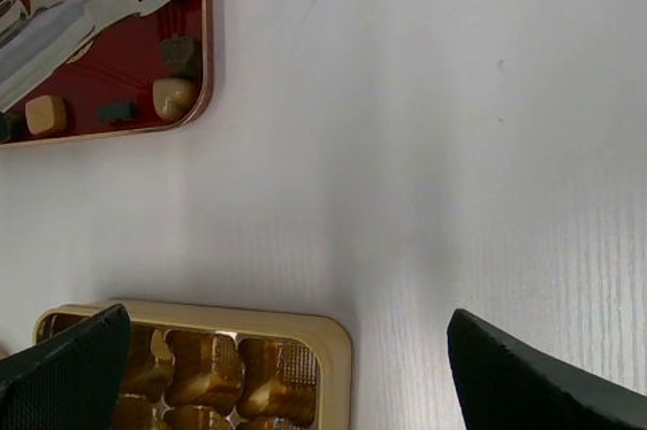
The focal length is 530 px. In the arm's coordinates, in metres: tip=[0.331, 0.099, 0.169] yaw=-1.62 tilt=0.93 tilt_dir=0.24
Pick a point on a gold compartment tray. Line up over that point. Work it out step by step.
Gold compartment tray: pixel (330, 378)
Spot straight below the gripper: (389, 289)
Offset right in the picture ≈ -0.020 m
Offset up in the picture ≈ -0.041 m
Picture right, in the arm's axes = (cos(yaw), sin(yaw)) = (cos(-1.62), sin(-1.62)) = (-0.049, -0.999)
Picture up, in the arm's axes = (-sin(yaw), cos(yaw)) = (0.999, -0.049)
Move = offset right × picture right + offset up × picture up = -0.020 × (-0.049, -0.999) + (-0.041) × (0.999, -0.049) = (-0.040, 0.022) m
Target = tip + move = (0.331, 0.099) + (-0.040, 0.022) = (0.291, 0.121) m
Distance to move = √((-0.040)² + 0.022²) = 0.046 m
Already lined up (within 0.02 m)? 0.046 ≥ 0.02, so no
